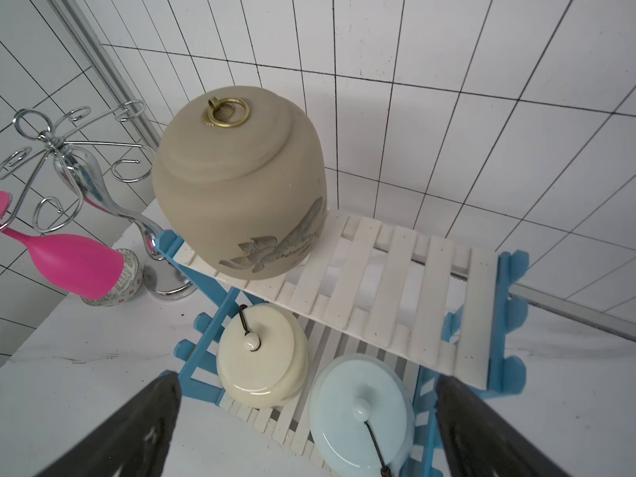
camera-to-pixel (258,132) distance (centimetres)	15.3
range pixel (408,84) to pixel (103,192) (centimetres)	44.8
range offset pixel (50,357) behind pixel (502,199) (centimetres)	10.4
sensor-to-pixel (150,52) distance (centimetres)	48.0
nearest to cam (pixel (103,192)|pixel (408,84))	pixel (408,84)
